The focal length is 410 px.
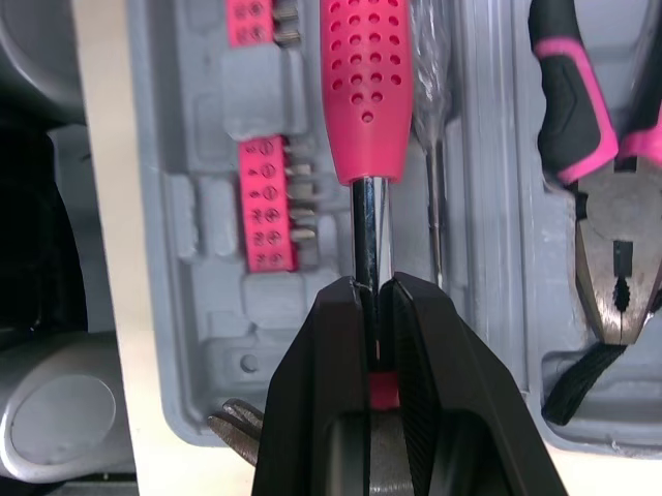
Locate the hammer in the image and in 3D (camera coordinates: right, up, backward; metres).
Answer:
[365, 71], at (0.008, 0.043, -0.098)

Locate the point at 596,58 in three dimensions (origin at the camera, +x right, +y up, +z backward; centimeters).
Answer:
(8.7, 6.3, -13.3)

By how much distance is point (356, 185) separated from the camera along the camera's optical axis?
3.88 inches

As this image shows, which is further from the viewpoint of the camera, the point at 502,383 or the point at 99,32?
the point at 99,32

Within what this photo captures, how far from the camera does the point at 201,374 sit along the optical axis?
153 mm

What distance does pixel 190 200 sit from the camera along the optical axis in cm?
14.8

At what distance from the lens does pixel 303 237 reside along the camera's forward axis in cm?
14.3

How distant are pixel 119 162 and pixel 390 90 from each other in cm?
11.7

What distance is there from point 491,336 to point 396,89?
8.6 cm

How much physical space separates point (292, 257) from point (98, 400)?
0.653 feet

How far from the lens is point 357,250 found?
9.8cm

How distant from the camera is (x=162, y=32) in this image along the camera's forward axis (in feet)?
0.49

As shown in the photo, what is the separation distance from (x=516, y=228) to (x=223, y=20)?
13.0 centimetres

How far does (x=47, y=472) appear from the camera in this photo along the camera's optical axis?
0.778 ft

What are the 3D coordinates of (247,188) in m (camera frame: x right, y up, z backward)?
(-0.030, 0.021, -0.143)

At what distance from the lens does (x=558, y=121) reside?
0.13 metres

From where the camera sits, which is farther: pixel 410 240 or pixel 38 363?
pixel 38 363

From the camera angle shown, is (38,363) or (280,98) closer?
(280,98)
